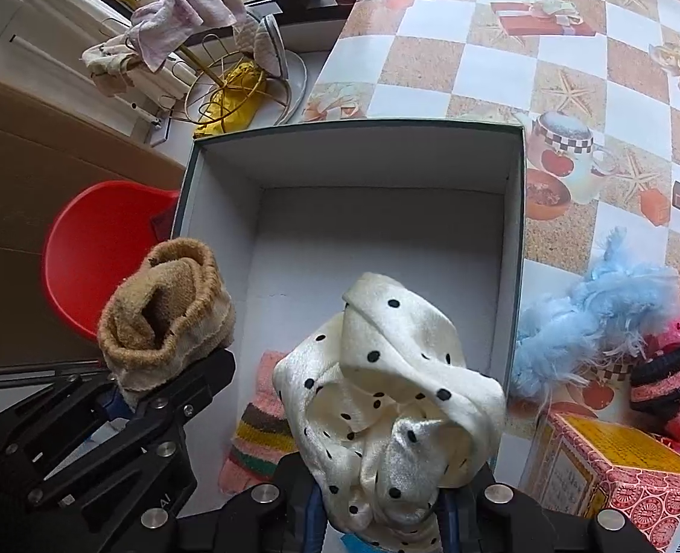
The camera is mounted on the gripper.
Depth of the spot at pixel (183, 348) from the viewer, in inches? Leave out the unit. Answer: 5.0
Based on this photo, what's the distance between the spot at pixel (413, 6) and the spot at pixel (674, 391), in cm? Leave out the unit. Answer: 40.0
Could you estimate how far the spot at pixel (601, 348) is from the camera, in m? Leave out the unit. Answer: 0.176
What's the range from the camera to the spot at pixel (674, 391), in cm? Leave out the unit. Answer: 15.4
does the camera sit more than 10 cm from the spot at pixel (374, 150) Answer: Yes.
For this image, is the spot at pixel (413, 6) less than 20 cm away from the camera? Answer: No.
